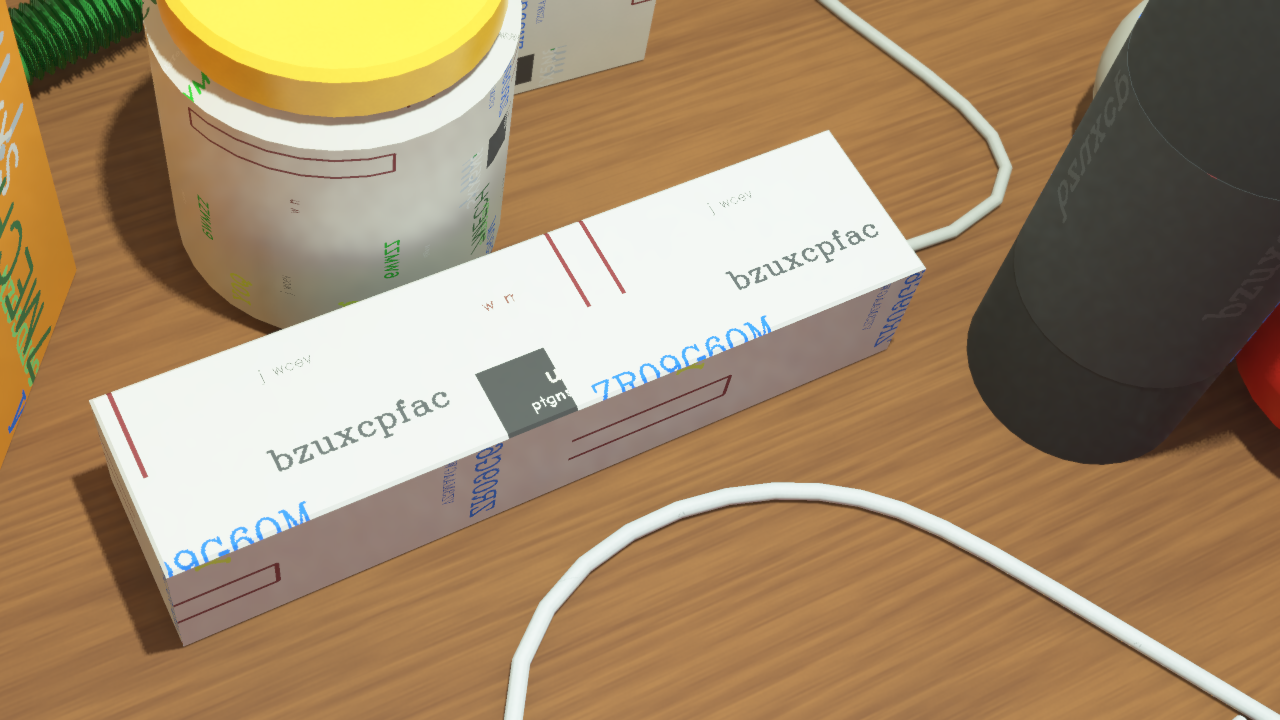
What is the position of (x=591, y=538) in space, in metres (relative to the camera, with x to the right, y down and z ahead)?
(-0.012, 0.043, 0.415)

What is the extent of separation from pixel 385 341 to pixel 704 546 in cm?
9.2

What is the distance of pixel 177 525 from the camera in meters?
0.360

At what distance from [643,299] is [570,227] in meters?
0.026

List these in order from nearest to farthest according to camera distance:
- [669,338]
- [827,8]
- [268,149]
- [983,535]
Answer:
[268,149]
[669,338]
[983,535]
[827,8]

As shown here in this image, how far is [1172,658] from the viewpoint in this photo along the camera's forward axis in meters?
0.414

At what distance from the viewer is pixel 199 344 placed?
1.403ft

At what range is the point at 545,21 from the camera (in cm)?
45.9

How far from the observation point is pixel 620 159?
47.4 centimetres

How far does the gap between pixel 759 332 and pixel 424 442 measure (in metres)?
0.083

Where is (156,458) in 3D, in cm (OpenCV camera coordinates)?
(-10.3, 2.1, 36.7)

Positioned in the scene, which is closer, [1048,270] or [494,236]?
[1048,270]

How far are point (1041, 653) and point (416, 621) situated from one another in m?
0.149

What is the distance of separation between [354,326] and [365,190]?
33 millimetres

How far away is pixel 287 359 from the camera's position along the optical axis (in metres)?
0.384

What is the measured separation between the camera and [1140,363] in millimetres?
402

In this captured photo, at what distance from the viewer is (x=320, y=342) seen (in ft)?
1.270

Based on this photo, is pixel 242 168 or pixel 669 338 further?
pixel 669 338

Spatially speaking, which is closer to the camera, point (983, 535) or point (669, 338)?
point (669, 338)

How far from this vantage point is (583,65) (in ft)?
1.583

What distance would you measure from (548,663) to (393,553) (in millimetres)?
44

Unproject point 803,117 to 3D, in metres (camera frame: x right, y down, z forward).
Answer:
(0.046, -0.069, 0.490)

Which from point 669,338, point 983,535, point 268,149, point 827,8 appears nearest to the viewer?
point 268,149
